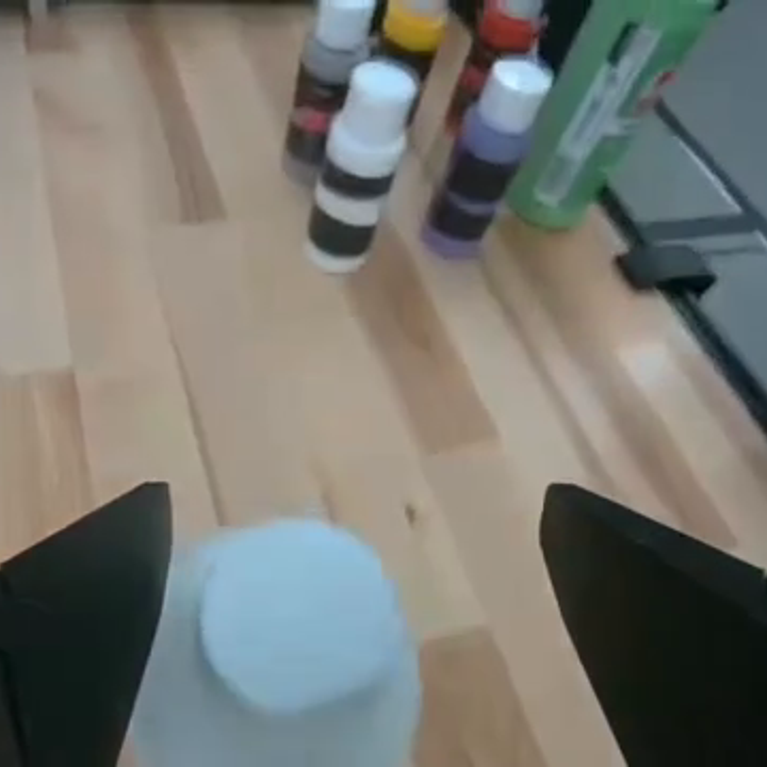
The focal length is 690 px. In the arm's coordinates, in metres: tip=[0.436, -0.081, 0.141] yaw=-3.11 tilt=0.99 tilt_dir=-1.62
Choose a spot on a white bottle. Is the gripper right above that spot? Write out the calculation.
White bottle: pixel (288, 638)
Where the gripper would land: (281, 718)
Offset right in the picture: about -0.014 m
Offset up in the picture: about -0.022 m (measured parallel to the ground, though from here the point appears above the landing spot)
Picture right, in the arm's axes = (cos(yaw), sin(yaw)) = (cos(-3.11), sin(-3.11)) = (-1.000, -0.032)
Picture up, in the arm's axes = (-sin(yaw), cos(yaw)) = (0.032, -1.000)
Move = offset right * picture right + offset up * picture up = -0.014 * (-1.000, -0.032) + (-0.022) * (0.032, -1.000) = (0.013, 0.022) m
Target = tip + move = (0.436, -0.081) + (0.013, 0.022) = (0.449, -0.059) m
Length of the move = sqrt(0.013^2 + 0.022^2) = 0.026 m
Lined up (within 0.02 m)? 0.026 >= 0.02, so no
